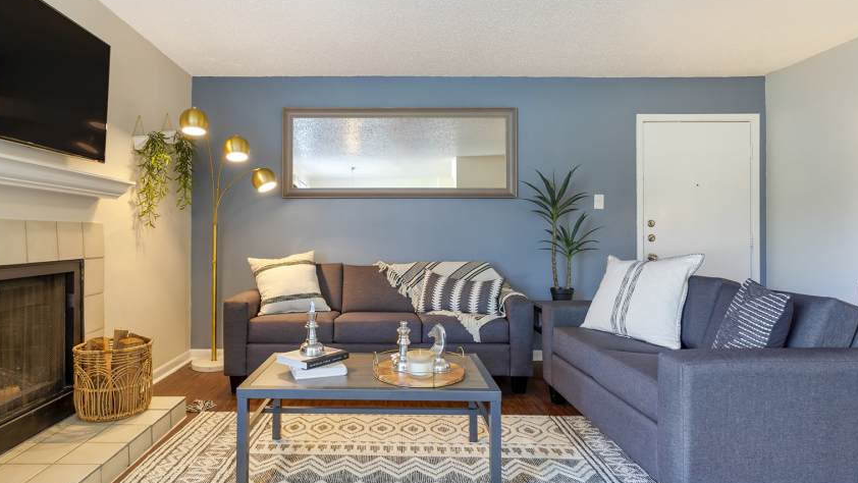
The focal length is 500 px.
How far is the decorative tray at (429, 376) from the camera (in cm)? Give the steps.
Opposite edges: (373, 368), (466, 368)
True size ~ 37.2 cm
Size in the image = 466 - 373 = 93 px
Depth = focal length * true size / size in the image = 500 * 37.2 / 93 = 200.0 cm
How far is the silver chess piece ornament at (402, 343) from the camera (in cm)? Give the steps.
Opposite edges: (406, 320), (398, 371)
True size ~ 22.3 cm
Size in the image = sqrt((406 - 398)**2 + (371 - 320)**2) = 52 px
Depth = focal length * true size / size in the image = 500 * 22.3 / 52 = 214.4 cm
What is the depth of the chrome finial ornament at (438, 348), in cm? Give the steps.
Opposite edges: (437, 323), (441, 372)
True size ~ 20.6 cm
Size in the image = sqrt((441 - 437)**2 + (372 - 323)**2) = 49 px
Depth = focal length * true size / size in the image = 500 * 20.6 / 49 = 210.2 cm
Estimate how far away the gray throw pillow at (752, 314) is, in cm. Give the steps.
Opposite edges: (720, 321), (792, 321)
True size ~ 27.9 cm
Size in the image = 792 - 720 = 72 px
Depth = focal length * true size / size in the image = 500 * 27.9 / 72 = 193.8 cm
